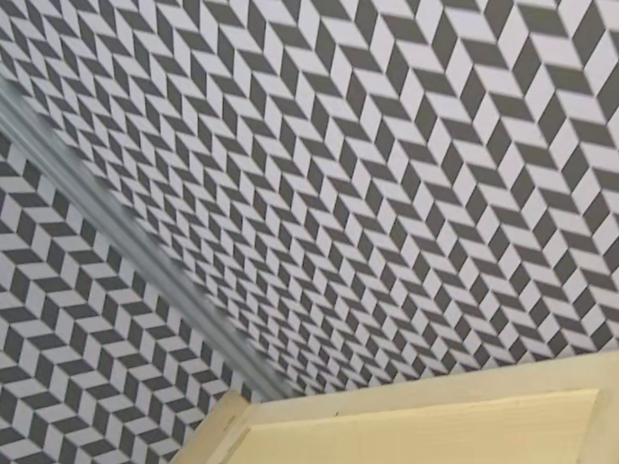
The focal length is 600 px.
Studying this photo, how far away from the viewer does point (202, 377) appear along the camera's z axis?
2.885 ft

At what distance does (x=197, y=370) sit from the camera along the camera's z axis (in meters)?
0.88

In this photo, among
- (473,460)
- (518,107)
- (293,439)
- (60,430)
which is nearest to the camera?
(473,460)

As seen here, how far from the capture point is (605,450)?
17.4cm

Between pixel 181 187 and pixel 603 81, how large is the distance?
49.2 centimetres

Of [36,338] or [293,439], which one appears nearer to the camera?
[293,439]

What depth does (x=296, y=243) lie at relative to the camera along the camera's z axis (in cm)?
68.9

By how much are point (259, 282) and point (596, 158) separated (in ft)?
1.50

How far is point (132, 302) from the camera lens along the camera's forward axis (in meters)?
0.86

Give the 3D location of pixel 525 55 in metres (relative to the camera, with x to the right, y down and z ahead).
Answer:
(0.152, -0.114, 0.416)

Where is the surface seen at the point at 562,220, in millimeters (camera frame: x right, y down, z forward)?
(208, -10, 468)

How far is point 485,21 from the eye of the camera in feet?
1.38

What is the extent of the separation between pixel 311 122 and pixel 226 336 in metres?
0.41

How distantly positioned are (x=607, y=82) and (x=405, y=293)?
303mm

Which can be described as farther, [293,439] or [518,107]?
[518,107]

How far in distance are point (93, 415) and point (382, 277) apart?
412mm

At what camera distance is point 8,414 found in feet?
2.47

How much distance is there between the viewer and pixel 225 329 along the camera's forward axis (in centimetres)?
88.6

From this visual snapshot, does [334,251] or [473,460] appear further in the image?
[334,251]

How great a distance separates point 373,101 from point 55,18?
1.162ft

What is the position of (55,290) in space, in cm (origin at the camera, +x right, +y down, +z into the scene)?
(-29.5, 7.4, 81.4)

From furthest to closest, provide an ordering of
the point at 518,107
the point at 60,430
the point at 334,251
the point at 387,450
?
the point at 60,430, the point at 334,251, the point at 518,107, the point at 387,450

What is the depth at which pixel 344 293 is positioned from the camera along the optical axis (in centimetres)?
69.1
